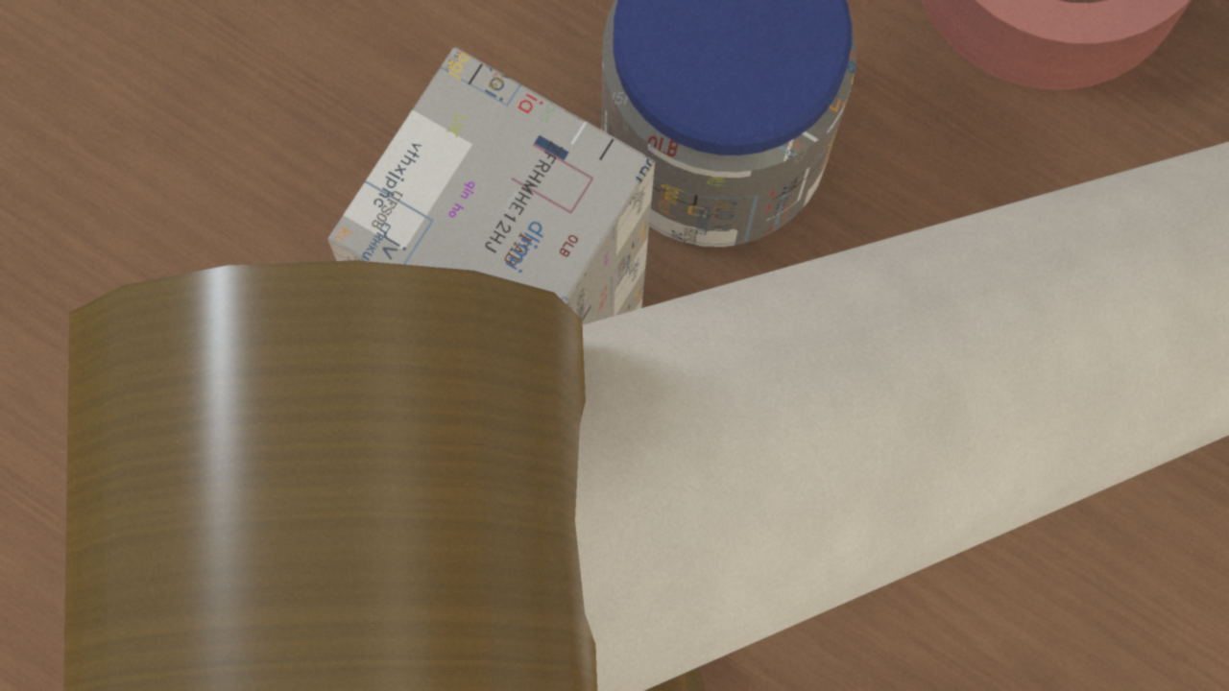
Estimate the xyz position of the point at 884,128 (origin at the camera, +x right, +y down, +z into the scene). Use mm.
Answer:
(102, -82, 833)

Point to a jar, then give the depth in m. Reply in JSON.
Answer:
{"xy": [728, 107], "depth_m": 0.713}

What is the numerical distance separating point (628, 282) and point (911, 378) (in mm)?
277

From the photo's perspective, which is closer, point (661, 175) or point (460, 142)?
point (460, 142)

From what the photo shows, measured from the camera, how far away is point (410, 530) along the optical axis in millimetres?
365

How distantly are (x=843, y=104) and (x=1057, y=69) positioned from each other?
4.83 inches

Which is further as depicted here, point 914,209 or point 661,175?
point 914,209

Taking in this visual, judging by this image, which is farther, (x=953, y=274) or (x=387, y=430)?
(x=953, y=274)

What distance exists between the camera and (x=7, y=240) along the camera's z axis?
0.818 meters

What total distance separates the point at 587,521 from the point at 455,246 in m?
0.243

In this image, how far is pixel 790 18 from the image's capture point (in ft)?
2.362

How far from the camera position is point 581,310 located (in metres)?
0.664

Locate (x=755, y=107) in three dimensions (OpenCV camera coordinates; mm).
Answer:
(46, -77, 713)

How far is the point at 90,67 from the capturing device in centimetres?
83.5

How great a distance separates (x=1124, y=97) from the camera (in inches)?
32.93

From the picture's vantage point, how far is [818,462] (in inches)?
17.26

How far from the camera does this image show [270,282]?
37.1 cm

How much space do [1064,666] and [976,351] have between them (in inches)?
13.43
